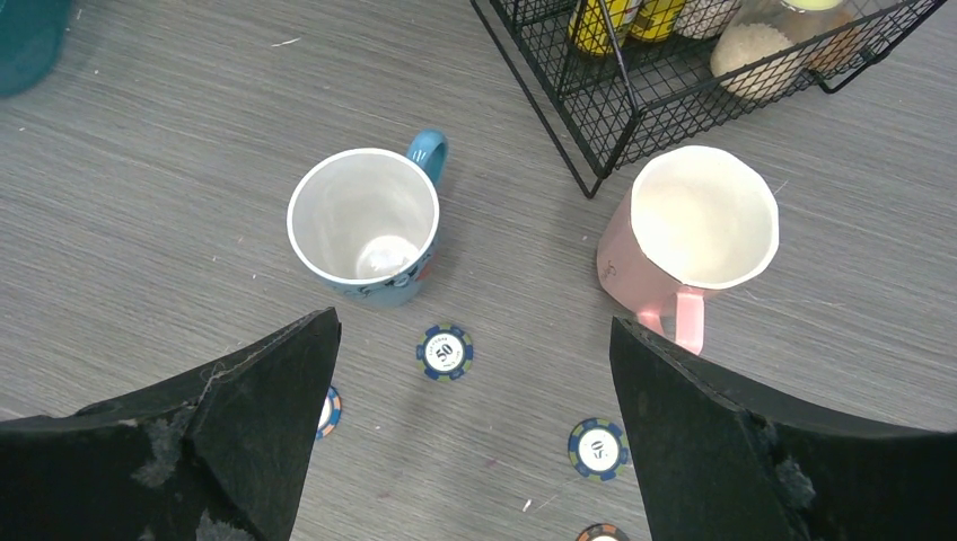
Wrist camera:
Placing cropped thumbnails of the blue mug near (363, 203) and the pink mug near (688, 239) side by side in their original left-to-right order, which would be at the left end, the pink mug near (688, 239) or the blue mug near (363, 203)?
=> the blue mug
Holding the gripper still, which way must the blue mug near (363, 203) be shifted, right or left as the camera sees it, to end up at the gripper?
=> right
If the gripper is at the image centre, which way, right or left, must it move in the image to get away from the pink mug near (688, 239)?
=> left
